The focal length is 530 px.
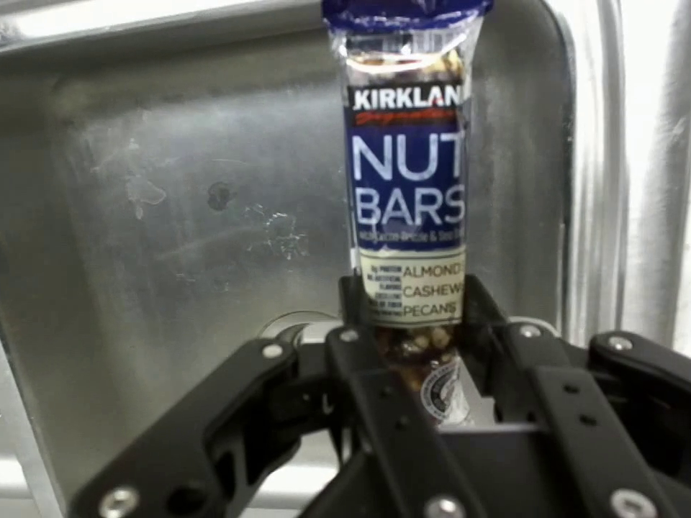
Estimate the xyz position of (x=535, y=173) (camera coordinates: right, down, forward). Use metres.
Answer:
(0.111, -0.050, 0.316)

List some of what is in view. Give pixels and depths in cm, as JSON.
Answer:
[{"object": "packet", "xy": [410, 173], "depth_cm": 13.9}]

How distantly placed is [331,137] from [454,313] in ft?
0.876

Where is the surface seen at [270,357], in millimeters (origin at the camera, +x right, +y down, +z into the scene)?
(-17, 22, 118)

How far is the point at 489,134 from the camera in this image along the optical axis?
1.197ft

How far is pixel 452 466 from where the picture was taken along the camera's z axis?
0.259 feet

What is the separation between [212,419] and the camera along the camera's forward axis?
0.097 m

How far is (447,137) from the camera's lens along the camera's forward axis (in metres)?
0.135

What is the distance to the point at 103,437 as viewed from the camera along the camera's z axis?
458mm

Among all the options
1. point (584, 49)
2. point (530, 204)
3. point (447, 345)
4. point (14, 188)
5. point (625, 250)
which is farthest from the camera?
point (14, 188)

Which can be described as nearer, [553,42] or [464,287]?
[464,287]

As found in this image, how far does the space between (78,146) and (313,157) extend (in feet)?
0.627

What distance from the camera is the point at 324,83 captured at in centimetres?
37.9

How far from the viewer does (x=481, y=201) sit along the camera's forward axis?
39.8cm

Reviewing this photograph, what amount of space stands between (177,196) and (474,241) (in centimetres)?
24.1

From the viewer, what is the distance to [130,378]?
494mm

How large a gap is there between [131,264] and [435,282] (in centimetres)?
37.3

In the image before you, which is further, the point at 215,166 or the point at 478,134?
the point at 215,166
